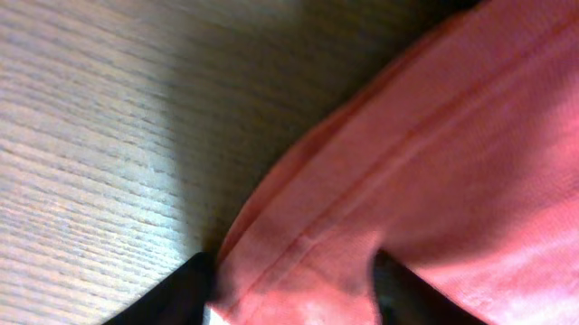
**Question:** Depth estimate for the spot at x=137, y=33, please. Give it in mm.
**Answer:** 71 millimeters

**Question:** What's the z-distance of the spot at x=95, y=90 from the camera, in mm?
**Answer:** 77 millimeters

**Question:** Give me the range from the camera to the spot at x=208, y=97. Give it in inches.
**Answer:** 3.0 inches

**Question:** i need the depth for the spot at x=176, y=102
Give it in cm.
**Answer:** 7.8 centimeters

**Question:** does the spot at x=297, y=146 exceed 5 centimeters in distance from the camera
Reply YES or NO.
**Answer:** YES

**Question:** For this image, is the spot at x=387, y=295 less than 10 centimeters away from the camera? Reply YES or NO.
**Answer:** YES

